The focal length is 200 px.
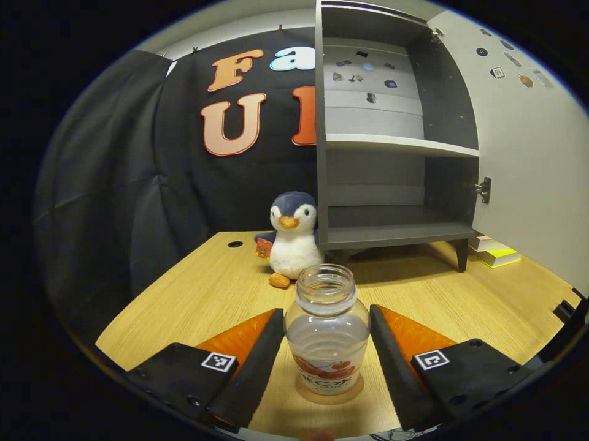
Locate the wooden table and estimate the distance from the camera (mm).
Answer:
[208, 287], 425 mm

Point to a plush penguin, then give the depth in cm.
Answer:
[294,239], 40.5 cm

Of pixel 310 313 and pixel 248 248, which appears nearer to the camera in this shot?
pixel 310 313

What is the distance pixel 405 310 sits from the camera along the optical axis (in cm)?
28.5

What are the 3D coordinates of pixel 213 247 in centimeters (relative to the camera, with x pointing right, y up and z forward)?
(-30.2, -11.2, 68.0)

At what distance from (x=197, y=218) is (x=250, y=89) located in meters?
0.744

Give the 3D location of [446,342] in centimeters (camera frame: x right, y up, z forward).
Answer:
(8.1, -7.9, 6.4)

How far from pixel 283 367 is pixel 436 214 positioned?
1.780 feet

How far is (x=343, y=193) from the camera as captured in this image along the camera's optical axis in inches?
23.06

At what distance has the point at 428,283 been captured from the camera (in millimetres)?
346

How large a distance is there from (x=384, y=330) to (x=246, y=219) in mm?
817

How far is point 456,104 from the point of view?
29.1cm

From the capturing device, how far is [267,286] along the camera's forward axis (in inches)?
16.84

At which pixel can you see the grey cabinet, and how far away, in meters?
(399, 233), 0.347 meters

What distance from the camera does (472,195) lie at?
0.307 meters

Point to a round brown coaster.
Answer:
(307, 396)

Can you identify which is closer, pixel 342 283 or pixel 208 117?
pixel 342 283

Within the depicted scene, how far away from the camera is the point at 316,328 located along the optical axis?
106mm

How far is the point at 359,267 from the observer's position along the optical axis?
0.461 meters

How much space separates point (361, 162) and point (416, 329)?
55.8 centimetres

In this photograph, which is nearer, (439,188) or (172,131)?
(439,188)
